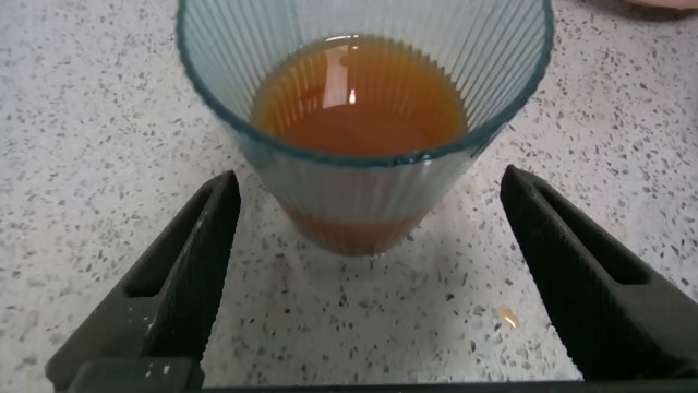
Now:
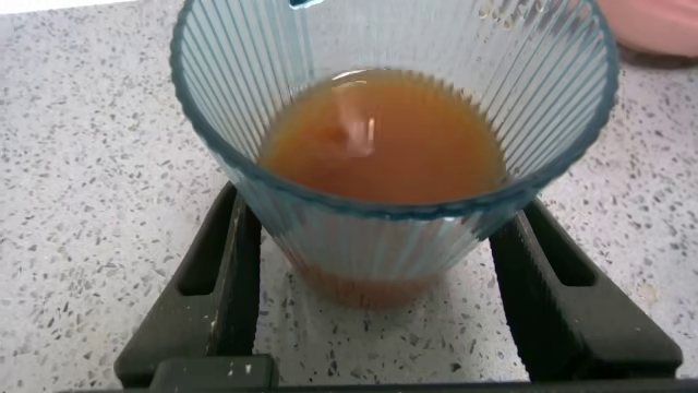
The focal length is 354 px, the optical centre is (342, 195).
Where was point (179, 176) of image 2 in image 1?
[191, 133]
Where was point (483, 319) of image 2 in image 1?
[474, 256]
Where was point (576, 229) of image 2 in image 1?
[560, 176]
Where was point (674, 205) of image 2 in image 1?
[650, 153]
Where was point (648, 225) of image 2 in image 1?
[625, 171]
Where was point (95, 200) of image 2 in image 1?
[113, 157]
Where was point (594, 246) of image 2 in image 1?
[576, 190]
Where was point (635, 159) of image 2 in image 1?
[619, 111]
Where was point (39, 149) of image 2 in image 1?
[53, 109]
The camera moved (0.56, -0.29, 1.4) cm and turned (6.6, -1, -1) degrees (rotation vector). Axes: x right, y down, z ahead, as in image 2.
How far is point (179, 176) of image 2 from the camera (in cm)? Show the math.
Match in image 1: (191, 133)
Lens distortion: small
Without the rotation = (191, 133) rotated by (-6.6, 1, 1) degrees = (201, 172)
Disparity in x = 201 − 179 = 22 px
Pixels from centre = 201 − 342 = -141 px
Depth = (focal length × move right − pixels from centre × move ahead) ÷ disparity = (354 × 0.56 − (-141) × 1.4) ÷ 22 = (198.24 − (-197.4)) ÷ 22 = 395.64 ÷ 22 = 18.0 cm
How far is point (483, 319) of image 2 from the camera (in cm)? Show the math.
Match in image 1: (474, 256)
Lens distortion: small
Without the rotation = (474, 256) rotated by (-6.6, 1, 1) degrees = (483, 302)
Disparity in y = 302 − 319 = -17 px
Pixels from centre = 302 − 195 = 107 px
Depth = (focal length × move down − pixels from centre × move ahead) ÷ disparity = (354 × (-0.29) − 107 × 1.4) ÷ (-17) = (-102.66 − 149.8) ÷ (-17) = -252.46 ÷ (-17) = 14.9 cm
